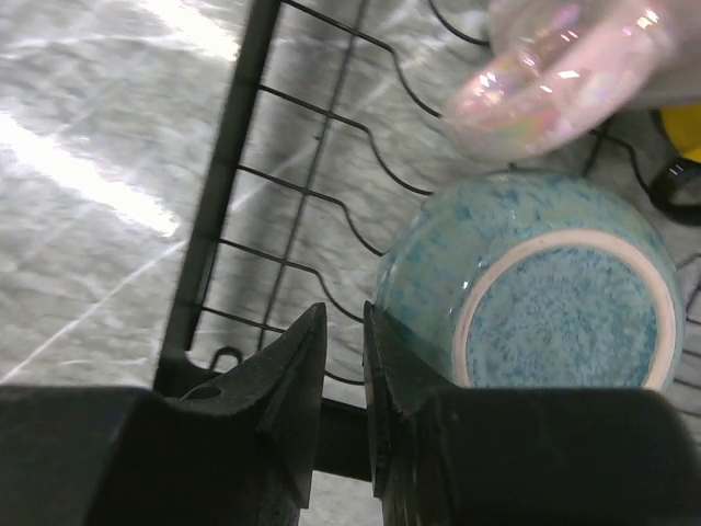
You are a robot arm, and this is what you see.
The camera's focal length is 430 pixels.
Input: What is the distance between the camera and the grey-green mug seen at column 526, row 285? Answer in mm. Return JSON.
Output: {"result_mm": 126}
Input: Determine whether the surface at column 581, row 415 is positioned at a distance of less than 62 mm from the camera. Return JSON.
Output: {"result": true}
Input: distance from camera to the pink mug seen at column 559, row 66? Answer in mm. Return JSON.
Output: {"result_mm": 110}
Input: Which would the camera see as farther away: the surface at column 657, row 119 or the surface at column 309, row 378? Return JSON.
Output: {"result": "surface at column 657, row 119"}
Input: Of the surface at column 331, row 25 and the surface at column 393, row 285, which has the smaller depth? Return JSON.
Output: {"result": "surface at column 393, row 285"}
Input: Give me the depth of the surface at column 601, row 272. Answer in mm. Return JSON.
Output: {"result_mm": 127}
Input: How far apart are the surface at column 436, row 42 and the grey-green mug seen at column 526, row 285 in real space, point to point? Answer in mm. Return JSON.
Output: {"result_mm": 141}
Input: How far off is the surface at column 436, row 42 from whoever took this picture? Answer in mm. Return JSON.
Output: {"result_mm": 208}
